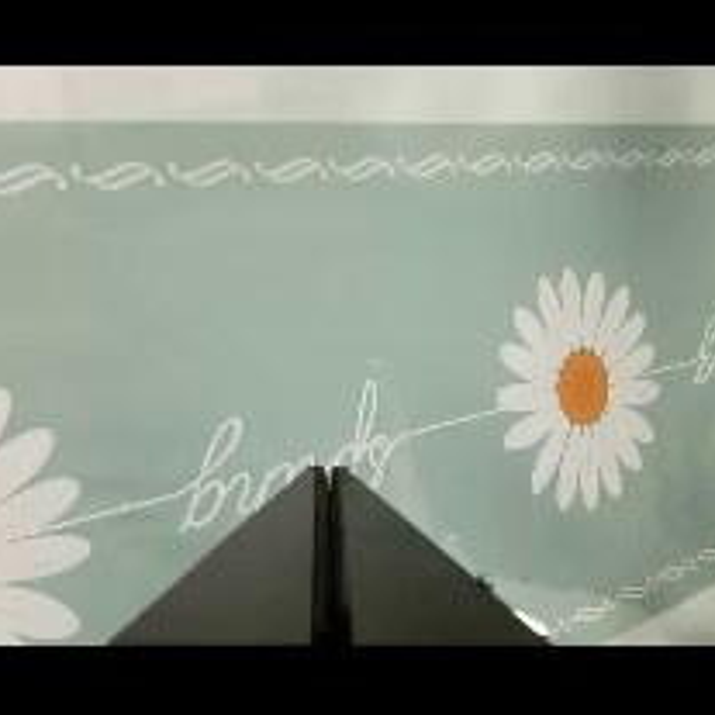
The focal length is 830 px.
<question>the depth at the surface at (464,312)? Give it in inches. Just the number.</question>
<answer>14.9</answer>
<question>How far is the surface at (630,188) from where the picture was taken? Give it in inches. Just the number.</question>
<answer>17.6</answer>
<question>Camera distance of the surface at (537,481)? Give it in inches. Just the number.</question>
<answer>15.8</answer>
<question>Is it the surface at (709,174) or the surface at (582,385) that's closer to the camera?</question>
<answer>surface at (582,385)</answer>
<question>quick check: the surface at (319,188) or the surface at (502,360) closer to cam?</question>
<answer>surface at (319,188)</answer>
